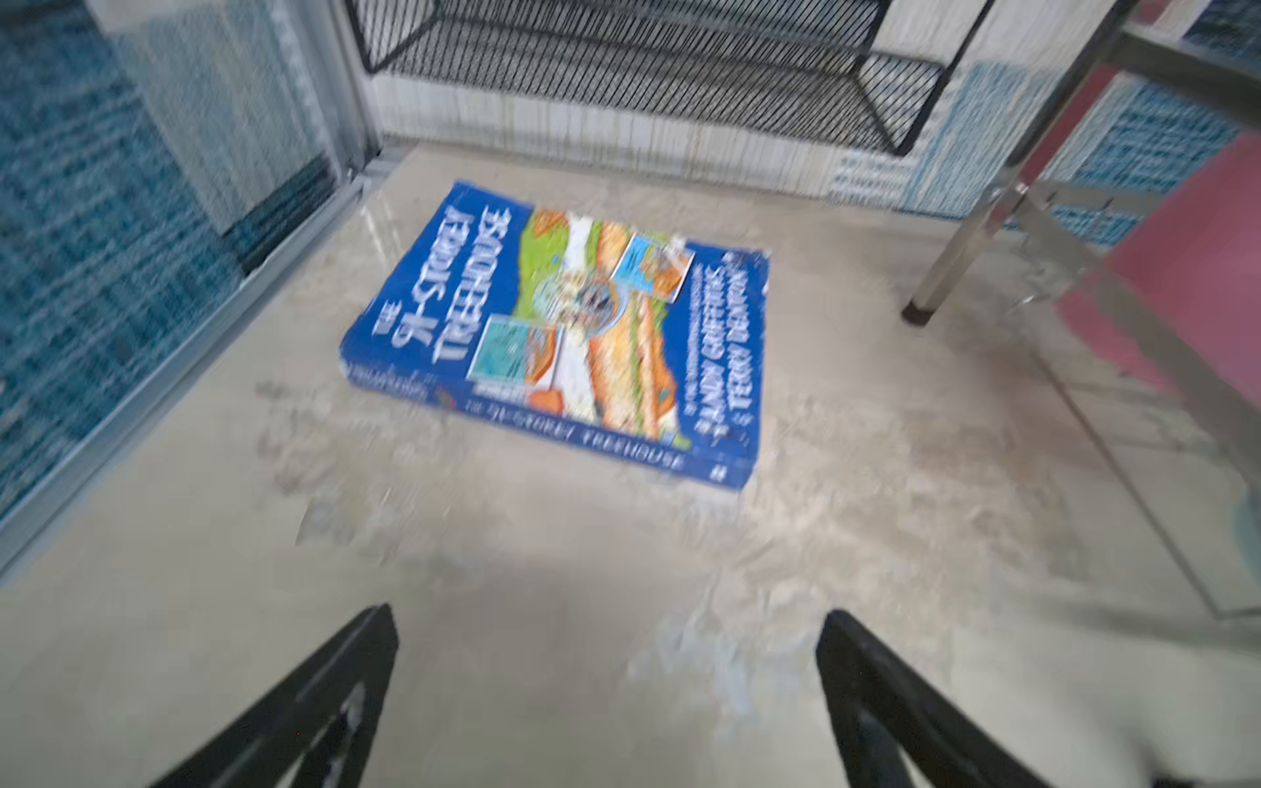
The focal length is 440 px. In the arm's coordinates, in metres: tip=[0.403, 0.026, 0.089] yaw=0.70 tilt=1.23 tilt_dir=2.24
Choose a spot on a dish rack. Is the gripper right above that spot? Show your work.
Dish rack: pixel (772, 67)
Spot straight below the gripper: (585, 705)
Error right in the image: about 0.130 m
Error up in the image: about 0.355 m
Image right, in the arm's axes = (cos(yaw), sin(yaw)) = (cos(0.70), sin(0.70)) = (0.765, 0.644)
Image up, in the arm's axes = (-sin(yaw), cos(yaw)) = (-0.644, 0.765)
Move = error right * image right + error up * image up = 0.130 * (0.765, 0.644) + 0.355 * (-0.644, 0.765) = (-0.129, 0.355) m
New position = tip + move = (0.403, 0.026) + (-0.129, 0.355) = (0.274, 0.381) m
Length of the move = sqrt((-0.129)^2 + 0.355^2) = 0.378 m
Lined up (within 0.02 m)? 0.378 >= 0.02, so no
